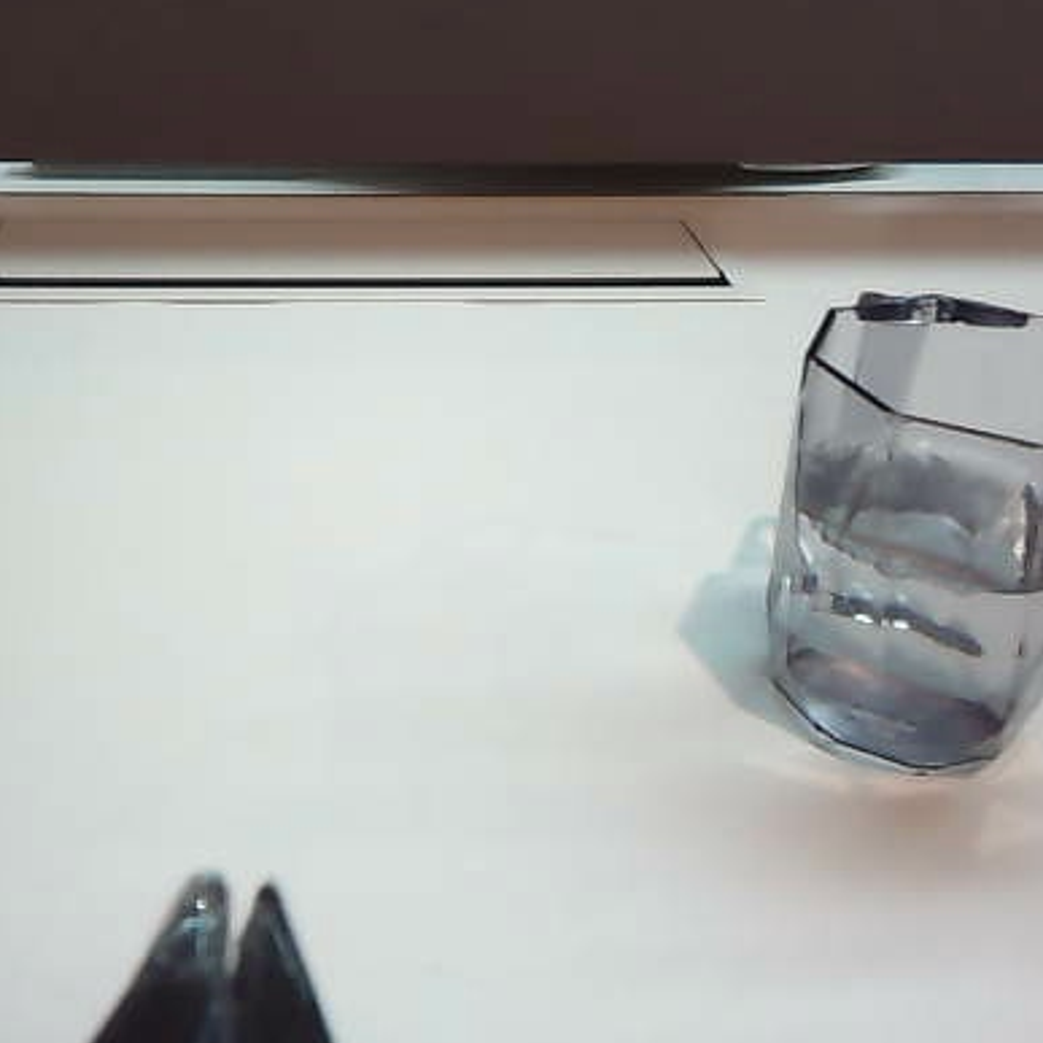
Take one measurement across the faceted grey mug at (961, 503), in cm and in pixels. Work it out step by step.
True size ≈ 12.3 cm
Endpoints: (904, 769), (1004, 308)
Size in pixels = √((1004 - 904)² + (769 - 308)²) = 472 px
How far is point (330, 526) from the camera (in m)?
0.414
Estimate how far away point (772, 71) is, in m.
0.666
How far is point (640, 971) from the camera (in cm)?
26.5
